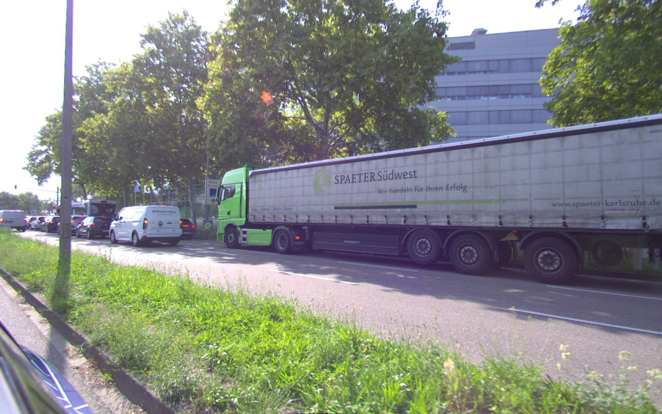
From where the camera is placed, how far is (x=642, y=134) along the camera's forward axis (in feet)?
22.6

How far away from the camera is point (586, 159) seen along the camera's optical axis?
7464 millimetres

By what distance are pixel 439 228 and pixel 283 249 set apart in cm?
633

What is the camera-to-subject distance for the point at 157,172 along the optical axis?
1242 inches

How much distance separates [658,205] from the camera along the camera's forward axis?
6.69 m

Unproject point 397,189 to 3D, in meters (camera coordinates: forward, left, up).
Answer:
(10.41, -2.16, 0.48)

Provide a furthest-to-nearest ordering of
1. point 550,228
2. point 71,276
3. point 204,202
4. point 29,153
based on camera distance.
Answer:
1. point 29,153
2. point 204,202
3. point 550,228
4. point 71,276

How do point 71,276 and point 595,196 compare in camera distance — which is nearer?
point 71,276

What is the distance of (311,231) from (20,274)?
8273mm

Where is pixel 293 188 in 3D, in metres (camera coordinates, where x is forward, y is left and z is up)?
(13.39, 1.26, 0.67)

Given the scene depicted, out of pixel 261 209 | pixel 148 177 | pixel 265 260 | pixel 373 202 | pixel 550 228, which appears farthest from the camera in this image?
pixel 148 177

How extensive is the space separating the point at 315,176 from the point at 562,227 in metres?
7.70

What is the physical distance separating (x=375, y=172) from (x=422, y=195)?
1744mm

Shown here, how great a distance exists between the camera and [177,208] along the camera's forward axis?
55.1ft

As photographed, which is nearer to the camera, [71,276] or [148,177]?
[71,276]

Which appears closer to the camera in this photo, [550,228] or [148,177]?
[550,228]

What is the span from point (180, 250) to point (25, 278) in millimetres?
9481

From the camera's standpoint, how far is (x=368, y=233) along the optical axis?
1170cm

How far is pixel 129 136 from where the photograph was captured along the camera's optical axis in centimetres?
2482

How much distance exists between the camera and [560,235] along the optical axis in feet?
26.7

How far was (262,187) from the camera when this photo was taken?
14.6 metres

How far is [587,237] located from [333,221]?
7007 mm

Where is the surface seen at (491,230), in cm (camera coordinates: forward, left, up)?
(908, -437, -65)
